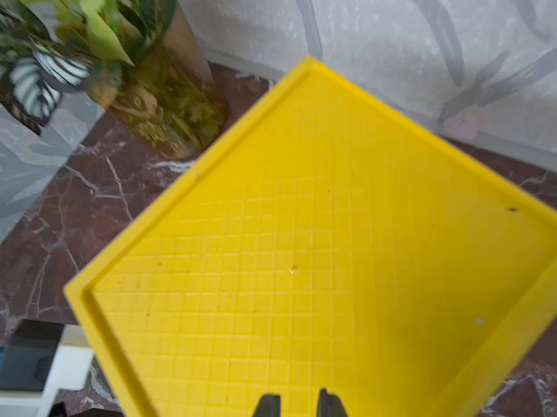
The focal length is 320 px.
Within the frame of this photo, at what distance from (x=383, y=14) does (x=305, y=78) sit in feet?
0.727

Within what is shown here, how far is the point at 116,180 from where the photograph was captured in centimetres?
53.7

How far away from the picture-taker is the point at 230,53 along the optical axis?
57.9 centimetres

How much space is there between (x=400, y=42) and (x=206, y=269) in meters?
0.351

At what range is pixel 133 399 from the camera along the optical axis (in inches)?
6.22

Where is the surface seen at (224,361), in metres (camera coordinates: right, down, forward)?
(-0.027, 0.073, 0.161)

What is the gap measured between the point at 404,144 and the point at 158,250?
16.2 centimetres

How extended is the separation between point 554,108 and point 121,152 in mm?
610

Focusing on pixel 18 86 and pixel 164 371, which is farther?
pixel 18 86

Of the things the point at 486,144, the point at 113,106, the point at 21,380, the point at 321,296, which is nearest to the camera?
the point at 321,296

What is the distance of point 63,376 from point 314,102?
22.3cm

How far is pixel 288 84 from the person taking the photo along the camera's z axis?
21.9 cm

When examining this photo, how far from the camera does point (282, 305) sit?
165 mm

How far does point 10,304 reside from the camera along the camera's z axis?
0.495 metres

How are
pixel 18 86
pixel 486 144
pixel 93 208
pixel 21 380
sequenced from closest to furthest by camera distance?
pixel 21 380
pixel 18 86
pixel 486 144
pixel 93 208

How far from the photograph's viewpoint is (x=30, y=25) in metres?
0.305

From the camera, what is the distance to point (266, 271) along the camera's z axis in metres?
0.177

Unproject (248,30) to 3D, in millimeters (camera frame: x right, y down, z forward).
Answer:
(-45, -262, 521)

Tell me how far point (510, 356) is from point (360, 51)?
39.6cm

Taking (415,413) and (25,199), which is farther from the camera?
(25,199)

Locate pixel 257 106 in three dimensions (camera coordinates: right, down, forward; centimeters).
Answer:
(-1.4, -6.4, 22.1)

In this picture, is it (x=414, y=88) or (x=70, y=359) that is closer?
(x=70, y=359)

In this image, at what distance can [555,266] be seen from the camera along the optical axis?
13.2 cm
